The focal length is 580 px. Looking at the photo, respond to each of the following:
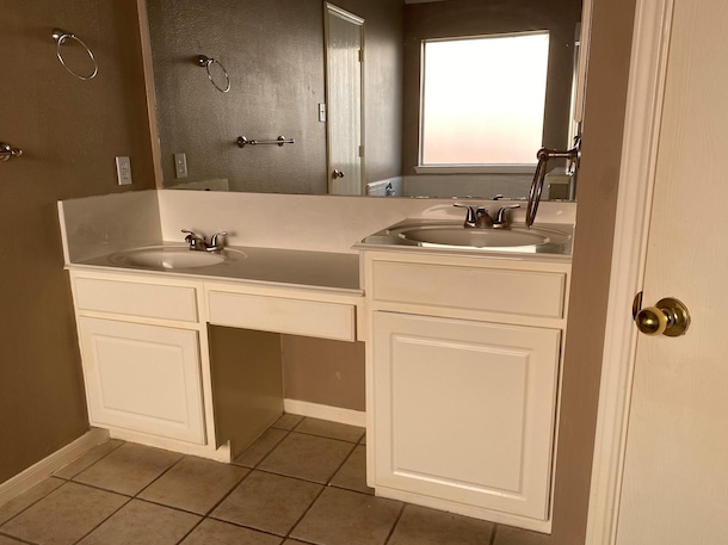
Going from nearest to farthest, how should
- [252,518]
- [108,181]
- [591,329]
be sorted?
1. [591,329]
2. [252,518]
3. [108,181]

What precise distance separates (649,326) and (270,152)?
5.39 ft

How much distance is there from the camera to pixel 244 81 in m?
2.23

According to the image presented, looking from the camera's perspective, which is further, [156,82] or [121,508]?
[156,82]

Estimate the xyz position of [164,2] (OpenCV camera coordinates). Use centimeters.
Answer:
(-76, -102, 219)

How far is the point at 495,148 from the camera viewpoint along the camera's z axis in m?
1.95

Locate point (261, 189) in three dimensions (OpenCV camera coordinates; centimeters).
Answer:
(-40, -33, 224)

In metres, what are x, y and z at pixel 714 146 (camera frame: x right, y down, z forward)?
(0.52, -0.19, 0.85)

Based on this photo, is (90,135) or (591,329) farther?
(90,135)

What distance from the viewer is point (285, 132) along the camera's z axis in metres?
2.23

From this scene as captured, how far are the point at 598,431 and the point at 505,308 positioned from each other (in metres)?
0.49

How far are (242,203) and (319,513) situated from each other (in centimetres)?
116

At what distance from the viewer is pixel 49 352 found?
6.52ft

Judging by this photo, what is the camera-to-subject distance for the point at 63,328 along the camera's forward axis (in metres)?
2.04

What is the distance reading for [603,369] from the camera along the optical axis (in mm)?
1048

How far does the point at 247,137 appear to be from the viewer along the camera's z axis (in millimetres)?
2268

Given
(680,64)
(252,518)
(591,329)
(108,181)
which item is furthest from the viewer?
(108,181)

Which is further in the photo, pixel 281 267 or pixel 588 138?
pixel 281 267

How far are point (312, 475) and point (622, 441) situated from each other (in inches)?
49.3

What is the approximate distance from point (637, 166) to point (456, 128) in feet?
3.69

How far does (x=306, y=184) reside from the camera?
217 cm

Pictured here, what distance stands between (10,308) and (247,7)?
136cm

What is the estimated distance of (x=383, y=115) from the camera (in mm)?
2079
